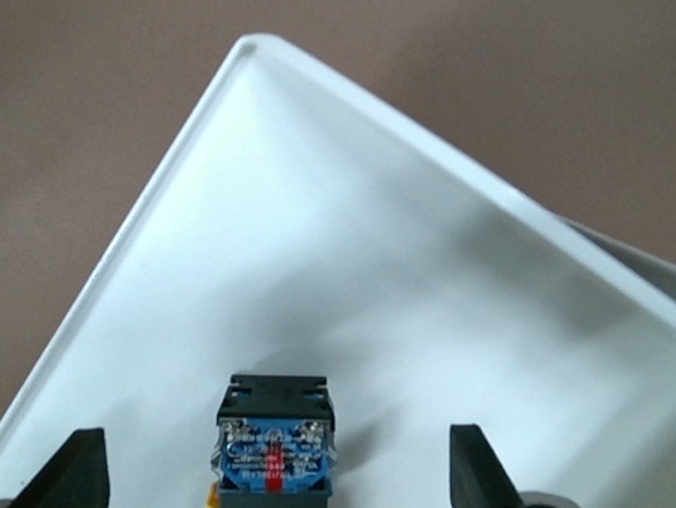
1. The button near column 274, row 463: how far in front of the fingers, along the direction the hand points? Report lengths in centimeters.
About 0.6 cm.
